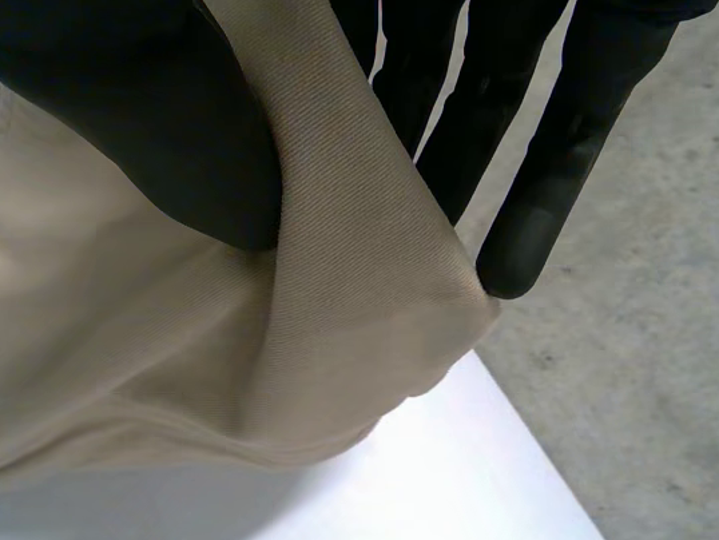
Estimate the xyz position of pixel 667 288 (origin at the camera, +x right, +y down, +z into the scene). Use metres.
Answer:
(0.363, 0.021, 0.624)

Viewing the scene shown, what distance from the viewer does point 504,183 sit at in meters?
0.72

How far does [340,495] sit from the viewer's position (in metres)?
0.36

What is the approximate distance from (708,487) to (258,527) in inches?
21.87

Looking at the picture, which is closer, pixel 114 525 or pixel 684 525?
pixel 114 525

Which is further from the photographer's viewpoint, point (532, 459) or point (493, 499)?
point (532, 459)

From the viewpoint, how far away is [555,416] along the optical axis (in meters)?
0.69

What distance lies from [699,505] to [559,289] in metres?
0.29

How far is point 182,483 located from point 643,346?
1.849 ft

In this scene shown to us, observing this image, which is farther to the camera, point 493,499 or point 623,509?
point 623,509

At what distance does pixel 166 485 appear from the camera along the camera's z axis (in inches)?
10.91

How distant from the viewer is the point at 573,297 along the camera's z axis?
0.68 metres

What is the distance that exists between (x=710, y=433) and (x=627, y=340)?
0.13m

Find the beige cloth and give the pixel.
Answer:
[126,352]

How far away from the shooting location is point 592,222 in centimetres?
66.7

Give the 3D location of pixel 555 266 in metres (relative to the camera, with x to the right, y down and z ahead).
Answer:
(0.254, -0.004, 0.689)

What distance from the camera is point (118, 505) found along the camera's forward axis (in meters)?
0.25

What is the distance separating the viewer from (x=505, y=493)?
21.20 inches
